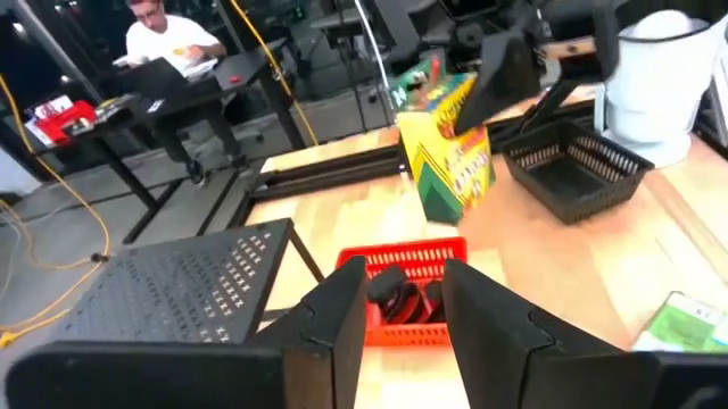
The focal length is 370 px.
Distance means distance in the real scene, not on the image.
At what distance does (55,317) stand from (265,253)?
8.392 feet

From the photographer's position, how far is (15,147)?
3.379m

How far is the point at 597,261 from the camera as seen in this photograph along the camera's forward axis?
39.2 cm

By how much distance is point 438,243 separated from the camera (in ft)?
1.353

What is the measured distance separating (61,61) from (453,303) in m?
3.795

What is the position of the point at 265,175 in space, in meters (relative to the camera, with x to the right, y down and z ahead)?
(-0.208, -0.067, 0.753)

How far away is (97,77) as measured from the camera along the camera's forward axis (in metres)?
2.965

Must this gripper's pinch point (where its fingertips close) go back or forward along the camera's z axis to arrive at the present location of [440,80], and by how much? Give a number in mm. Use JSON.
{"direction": "forward", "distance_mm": 177}

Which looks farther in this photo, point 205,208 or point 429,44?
point 205,208

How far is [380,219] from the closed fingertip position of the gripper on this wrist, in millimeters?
453

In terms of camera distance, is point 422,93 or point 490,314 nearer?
point 490,314

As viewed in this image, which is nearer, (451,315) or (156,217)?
(451,315)

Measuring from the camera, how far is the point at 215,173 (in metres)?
2.944

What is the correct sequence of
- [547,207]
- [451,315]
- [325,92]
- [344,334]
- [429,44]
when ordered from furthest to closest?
[325,92] > [547,207] > [429,44] > [451,315] > [344,334]

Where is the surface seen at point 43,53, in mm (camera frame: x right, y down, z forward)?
(-2465, -1179, 2778)

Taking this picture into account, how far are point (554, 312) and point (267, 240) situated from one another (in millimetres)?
292

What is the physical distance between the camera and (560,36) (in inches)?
10.27

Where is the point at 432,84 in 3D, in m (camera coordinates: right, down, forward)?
(0.050, -0.095, 0.280)

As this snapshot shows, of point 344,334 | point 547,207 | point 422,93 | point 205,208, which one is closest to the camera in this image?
point 344,334

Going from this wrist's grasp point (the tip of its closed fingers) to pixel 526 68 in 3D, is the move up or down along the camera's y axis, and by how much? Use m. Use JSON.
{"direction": "up", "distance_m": 0.119}

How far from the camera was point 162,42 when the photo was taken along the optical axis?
1969 mm

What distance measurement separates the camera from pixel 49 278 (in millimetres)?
2489

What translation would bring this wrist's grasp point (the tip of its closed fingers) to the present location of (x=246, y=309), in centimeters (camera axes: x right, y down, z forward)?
(-10.6, 6.1, 18.0)

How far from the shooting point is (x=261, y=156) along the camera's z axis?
112.23 inches

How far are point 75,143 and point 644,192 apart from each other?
270.3 cm

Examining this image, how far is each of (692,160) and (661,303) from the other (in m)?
0.232

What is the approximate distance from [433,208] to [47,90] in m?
3.676
